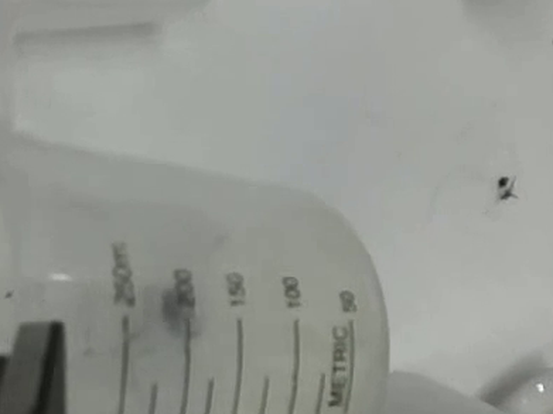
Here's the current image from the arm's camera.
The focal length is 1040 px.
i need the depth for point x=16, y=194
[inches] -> That's 8.4 inches.
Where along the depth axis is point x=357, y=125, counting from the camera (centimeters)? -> About 28.5 centimeters from the camera.
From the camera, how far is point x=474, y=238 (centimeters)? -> I'd estimate 31.9 centimeters.
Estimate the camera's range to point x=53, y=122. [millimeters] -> Approximately 233 millimeters.
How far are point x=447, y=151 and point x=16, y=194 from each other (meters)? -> I get 0.139 meters.
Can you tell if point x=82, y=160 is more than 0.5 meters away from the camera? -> No.
